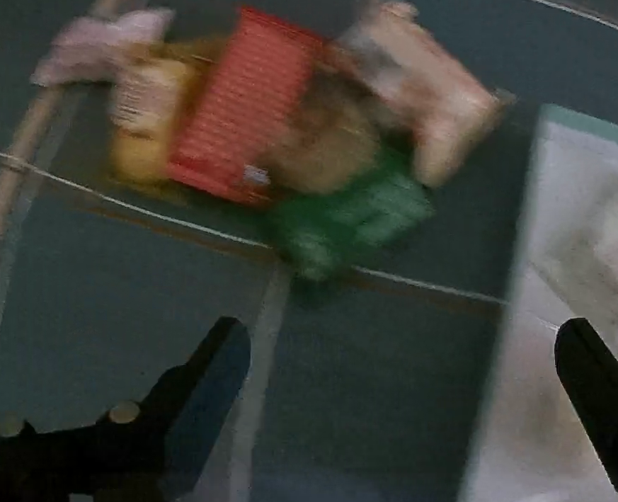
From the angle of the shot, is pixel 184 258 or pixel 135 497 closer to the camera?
pixel 135 497

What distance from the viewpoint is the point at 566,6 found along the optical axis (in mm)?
244

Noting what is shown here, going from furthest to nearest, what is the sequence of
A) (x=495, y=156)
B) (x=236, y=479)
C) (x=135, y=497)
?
1. (x=495, y=156)
2. (x=236, y=479)
3. (x=135, y=497)

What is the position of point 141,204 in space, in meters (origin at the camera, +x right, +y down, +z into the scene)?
(-0.102, -0.025, 0.249)

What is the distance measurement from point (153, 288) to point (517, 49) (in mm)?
271

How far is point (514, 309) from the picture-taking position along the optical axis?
0.202 metres

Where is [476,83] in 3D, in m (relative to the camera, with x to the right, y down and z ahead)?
(0.084, -0.086, 0.200)

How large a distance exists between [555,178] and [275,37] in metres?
0.185

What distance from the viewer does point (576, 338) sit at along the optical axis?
91 millimetres

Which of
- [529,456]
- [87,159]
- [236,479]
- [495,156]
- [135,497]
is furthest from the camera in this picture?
[87,159]

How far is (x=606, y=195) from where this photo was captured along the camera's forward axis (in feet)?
0.674

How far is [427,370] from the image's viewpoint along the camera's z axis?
0.203m

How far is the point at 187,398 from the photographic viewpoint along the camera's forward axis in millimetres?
85

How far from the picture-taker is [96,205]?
25.4cm

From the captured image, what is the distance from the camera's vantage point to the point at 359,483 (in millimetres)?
194

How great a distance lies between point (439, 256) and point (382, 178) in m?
0.051

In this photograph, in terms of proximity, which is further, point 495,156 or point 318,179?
point 495,156

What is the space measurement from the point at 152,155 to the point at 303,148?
83 millimetres

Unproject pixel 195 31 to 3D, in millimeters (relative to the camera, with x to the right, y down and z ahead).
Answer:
(-89, -154, 279)

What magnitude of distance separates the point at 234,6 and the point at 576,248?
0.921ft

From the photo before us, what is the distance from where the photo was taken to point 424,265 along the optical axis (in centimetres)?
21.6

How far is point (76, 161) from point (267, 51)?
0.151 m

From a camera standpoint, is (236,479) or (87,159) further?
(87,159)
